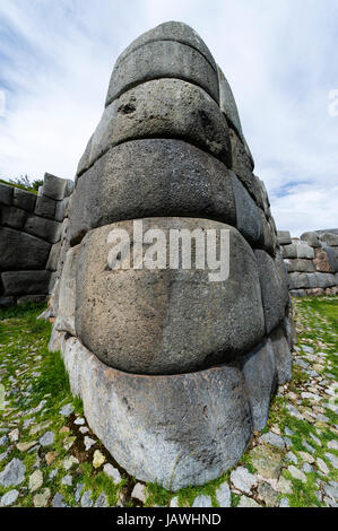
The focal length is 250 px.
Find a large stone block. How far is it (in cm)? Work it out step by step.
Pixel: (163, 419)
Opposite edges: (70, 383), (244, 446)
Span in pixels = √((244 − 70)² + (446 − 383)²) = 185 px
Physical span ≈ 135.0 cm
Depth = focal length × physical span ÷ span in pixels = 250 × 135.0 ÷ 185 = 182.4 cm
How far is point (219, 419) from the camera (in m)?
1.842
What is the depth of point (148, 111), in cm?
217.8
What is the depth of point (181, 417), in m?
1.760
